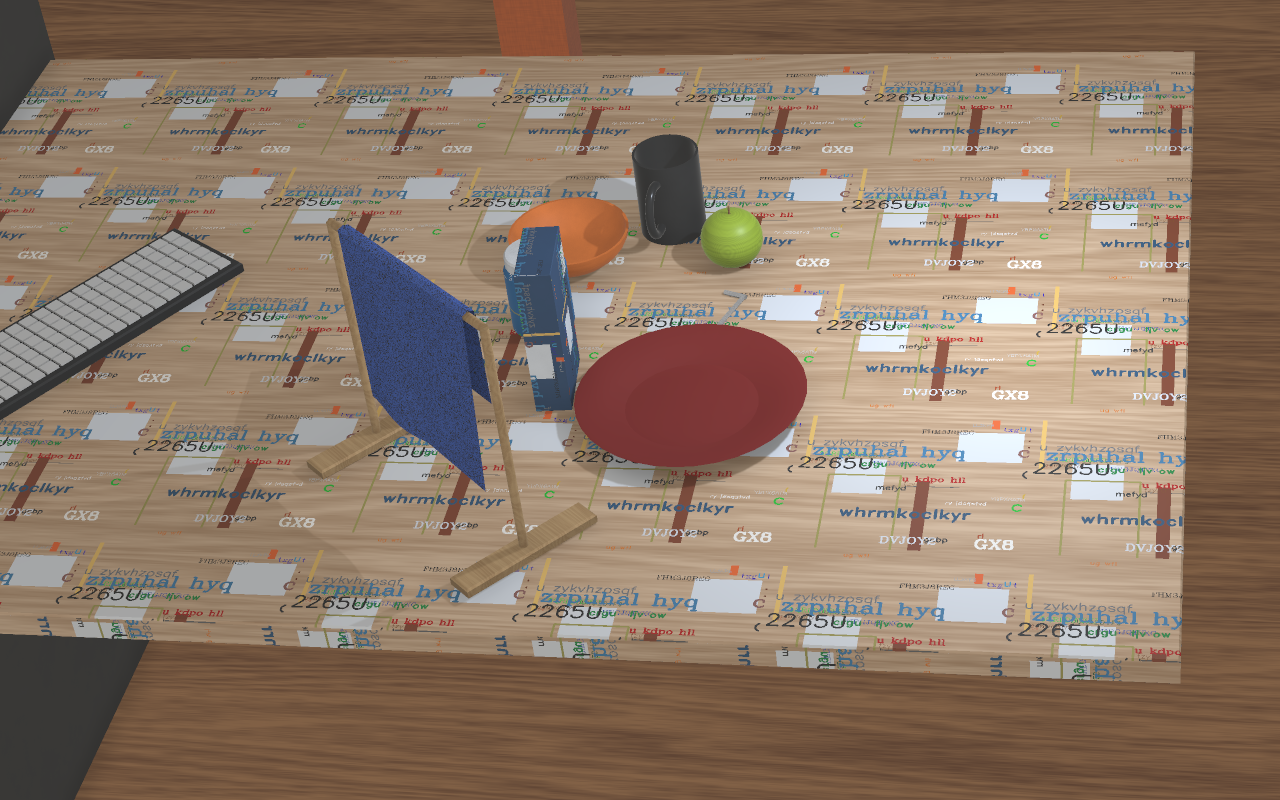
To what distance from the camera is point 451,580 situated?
8.306 ft

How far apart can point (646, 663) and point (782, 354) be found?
3.460 ft

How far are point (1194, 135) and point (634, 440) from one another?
88.90 inches

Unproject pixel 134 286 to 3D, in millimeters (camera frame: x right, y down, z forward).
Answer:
(-586, -131, 2998)

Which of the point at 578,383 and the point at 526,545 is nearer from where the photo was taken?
the point at 526,545

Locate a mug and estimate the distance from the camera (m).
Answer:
(669,189), 2.922 m

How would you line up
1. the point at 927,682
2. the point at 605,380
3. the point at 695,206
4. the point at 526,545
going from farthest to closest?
the point at 927,682
the point at 695,206
the point at 605,380
the point at 526,545

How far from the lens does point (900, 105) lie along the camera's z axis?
3.154m

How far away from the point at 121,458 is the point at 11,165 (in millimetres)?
674

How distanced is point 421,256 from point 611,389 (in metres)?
0.378

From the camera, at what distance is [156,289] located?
2985 millimetres

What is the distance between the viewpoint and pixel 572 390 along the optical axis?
9.020ft

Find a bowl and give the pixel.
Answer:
[580,230]

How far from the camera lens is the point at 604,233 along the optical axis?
298.3 centimetres

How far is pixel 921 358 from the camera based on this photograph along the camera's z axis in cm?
274.5

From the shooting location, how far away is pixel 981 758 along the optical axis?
11.423 feet

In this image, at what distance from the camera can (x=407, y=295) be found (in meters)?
2.483

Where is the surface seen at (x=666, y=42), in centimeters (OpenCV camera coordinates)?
(5.2, -70.6, 511.4)

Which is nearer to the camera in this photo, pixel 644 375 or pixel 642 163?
pixel 644 375
